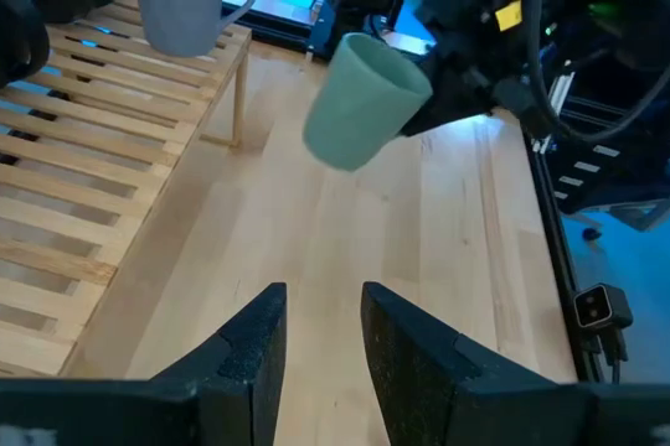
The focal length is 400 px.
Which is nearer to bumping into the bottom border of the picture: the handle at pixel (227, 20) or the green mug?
the green mug

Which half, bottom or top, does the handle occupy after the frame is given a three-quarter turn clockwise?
bottom

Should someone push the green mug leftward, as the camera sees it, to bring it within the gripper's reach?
yes

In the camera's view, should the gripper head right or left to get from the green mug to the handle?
left

